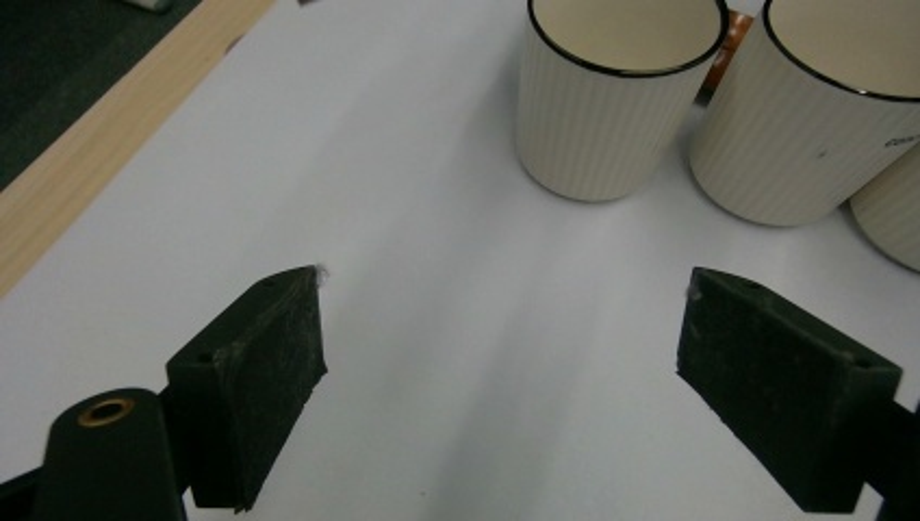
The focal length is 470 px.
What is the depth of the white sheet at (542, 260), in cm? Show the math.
True span ≈ 47.4 cm
Endpoints: (42, 260), (884, 260)
Span in pixels = 884 - 42 = 842 px
Depth = focal length * true span / span in pixels = 470 * 47.4 / 842 = 26.5 cm
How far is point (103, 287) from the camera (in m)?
0.265
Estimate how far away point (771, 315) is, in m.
0.076
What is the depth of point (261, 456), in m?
0.073
